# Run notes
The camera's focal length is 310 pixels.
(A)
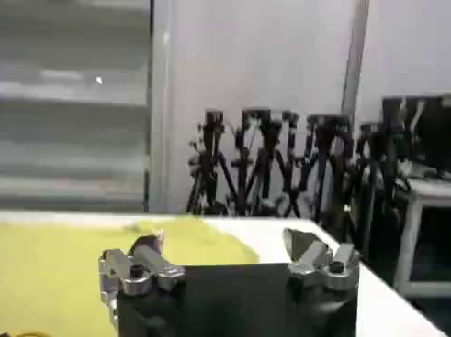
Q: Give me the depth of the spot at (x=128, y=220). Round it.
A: Approx. 21 in
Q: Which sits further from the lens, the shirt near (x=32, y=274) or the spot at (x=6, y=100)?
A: The spot at (x=6, y=100)
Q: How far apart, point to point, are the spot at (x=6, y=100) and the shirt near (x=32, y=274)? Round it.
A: Approx. 54 in
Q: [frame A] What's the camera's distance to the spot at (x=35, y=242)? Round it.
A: Approx. 17 in
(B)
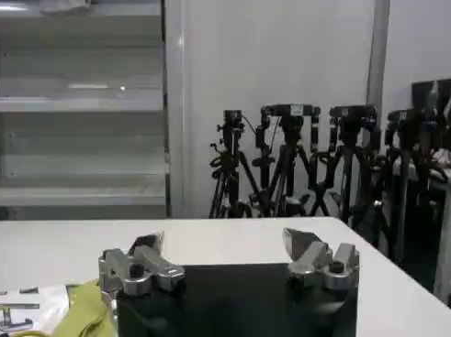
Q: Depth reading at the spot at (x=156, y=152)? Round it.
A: Approx. 61 in
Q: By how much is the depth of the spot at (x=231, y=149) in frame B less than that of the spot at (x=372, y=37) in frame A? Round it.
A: 22 in
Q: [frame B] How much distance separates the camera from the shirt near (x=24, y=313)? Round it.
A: Approx. 15 in
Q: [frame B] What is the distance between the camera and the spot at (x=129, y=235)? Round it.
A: Approx. 26 in
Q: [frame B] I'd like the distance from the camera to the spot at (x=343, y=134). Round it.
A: Approx. 54 in
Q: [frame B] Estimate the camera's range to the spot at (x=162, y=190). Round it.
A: Approx. 49 in
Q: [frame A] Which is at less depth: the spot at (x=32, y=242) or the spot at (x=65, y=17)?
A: The spot at (x=32, y=242)
